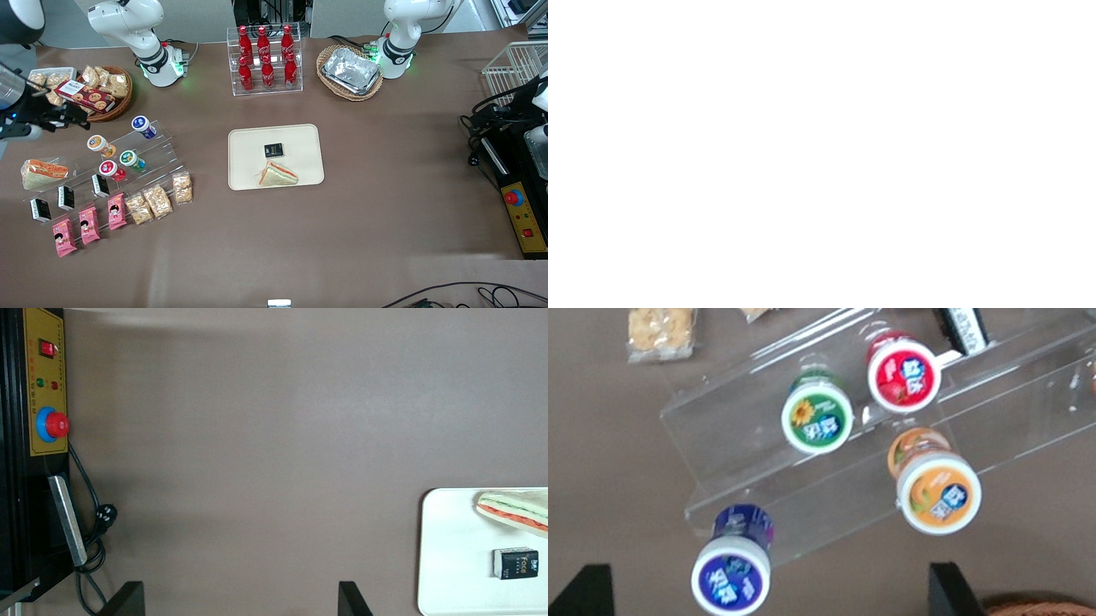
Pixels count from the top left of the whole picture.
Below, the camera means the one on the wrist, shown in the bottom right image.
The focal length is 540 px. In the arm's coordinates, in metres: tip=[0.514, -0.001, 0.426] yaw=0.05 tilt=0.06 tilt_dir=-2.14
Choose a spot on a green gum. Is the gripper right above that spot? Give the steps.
Green gum: pixel (818, 416)
Going straight down, the gripper lands at: (810, 392)
Offset right in the image ≈ 0.006 m
Offset up in the image ≈ -0.019 m
Image right, in the arm's axes = (cos(yaw), sin(yaw)) = (cos(0.05), sin(0.05)) = (0.999, 0.050)
Image up, in the arm's axes = (-sin(yaw), cos(yaw)) = (-0.050, 0.999)
Move = offset right × image right + offset up × image up = 0.006 × (0.999, 0.050) + (-0.019) × (-0.050, 0.999) = (0.007, -0.019) m
New position = tip + move = (0.514, -0.001) + (0.007, -0.019) = (0.521, -0.020) m
Distance to move = √(0.007² + (-0.019)²) = 0.02025 m
Lined up (within 0.02 m)? 0.02025 ≥ 0.02, so no
